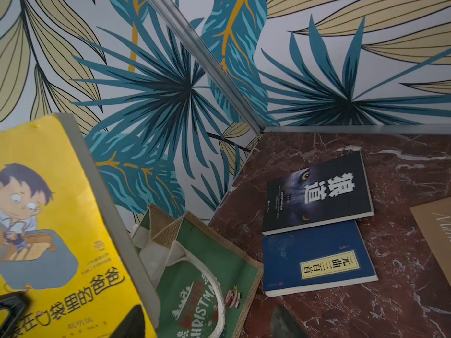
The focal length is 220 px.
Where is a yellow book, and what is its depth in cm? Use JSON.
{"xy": [9, 211], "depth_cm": 18.1}
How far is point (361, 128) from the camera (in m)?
0.500
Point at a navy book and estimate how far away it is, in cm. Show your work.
Position in the image: (316, 258)
Endpoints: (264, 266), (366, 249)
Span in pixels = sqrt((366 - 264)^2 + (266 - 249)^2) = 103 px
Physical span ≈ 18.2 cm
Depth = focal length * physical span / span in pixels = 220 * 18.2 / 103 = 38.9 cm
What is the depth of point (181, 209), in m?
0.702
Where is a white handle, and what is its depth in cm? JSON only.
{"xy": [180, 254], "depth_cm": 34.6}
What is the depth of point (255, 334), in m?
0.417
